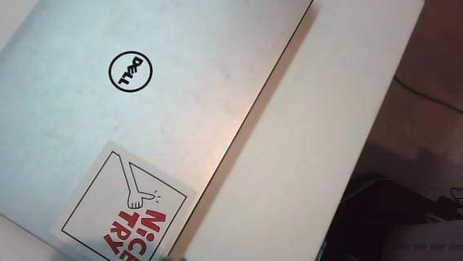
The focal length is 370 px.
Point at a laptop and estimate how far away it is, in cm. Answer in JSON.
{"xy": [93, 135], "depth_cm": 32.6}
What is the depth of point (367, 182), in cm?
102.0
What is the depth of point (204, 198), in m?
0.34
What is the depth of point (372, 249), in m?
0.89
